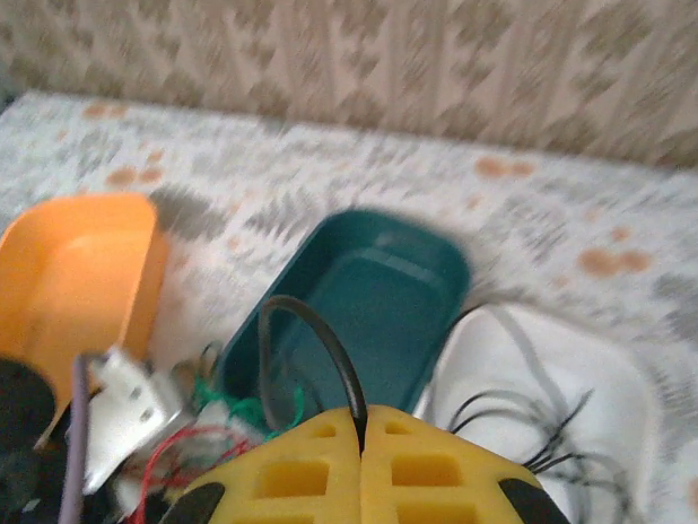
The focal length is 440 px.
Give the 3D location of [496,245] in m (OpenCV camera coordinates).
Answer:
(0.169, -0.019, 0.504)

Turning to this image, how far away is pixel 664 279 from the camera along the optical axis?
0.466m

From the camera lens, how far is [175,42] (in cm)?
61.3

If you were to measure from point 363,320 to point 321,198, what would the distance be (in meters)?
0.183

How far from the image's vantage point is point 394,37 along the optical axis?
53.1 cm

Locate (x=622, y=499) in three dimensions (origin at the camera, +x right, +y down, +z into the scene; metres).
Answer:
(0.213, 0.185, 0.335)

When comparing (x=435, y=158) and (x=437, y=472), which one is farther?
(x=435, y=158)

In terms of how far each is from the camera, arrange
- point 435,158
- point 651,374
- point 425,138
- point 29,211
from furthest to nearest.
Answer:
point 425,138 > point 435,158 > point 29,211 > point 651,374

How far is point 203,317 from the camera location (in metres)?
0.471

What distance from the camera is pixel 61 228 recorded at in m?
0.516

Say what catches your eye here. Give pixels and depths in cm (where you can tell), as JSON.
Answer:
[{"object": "black cable", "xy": [317, 332]}, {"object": "white tray", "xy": [589, 355], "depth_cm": 38.0}]

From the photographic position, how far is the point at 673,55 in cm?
46.8

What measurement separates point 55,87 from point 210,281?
1.708 feet

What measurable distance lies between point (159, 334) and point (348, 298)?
0.202 metres

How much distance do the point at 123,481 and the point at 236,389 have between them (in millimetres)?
113

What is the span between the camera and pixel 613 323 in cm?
44.0

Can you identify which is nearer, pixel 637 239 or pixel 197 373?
pixel 197 373

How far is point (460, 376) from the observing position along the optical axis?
41.6cm
